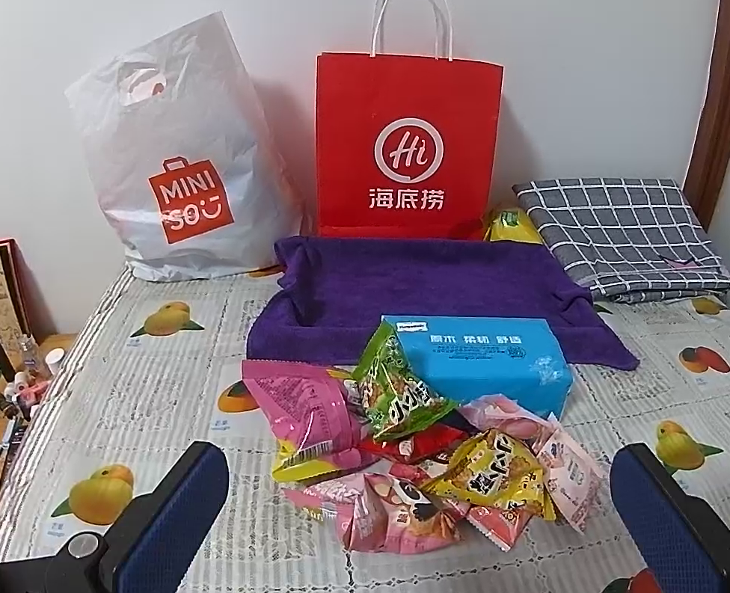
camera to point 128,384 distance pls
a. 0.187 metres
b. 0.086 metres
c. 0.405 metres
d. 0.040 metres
c
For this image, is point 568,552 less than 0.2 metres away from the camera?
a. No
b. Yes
a
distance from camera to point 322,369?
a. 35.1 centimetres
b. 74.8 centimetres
a
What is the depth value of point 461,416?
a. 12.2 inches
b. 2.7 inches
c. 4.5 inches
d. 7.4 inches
a
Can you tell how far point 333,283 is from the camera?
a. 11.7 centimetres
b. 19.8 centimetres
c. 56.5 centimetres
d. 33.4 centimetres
c
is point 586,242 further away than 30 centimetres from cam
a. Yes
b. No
a
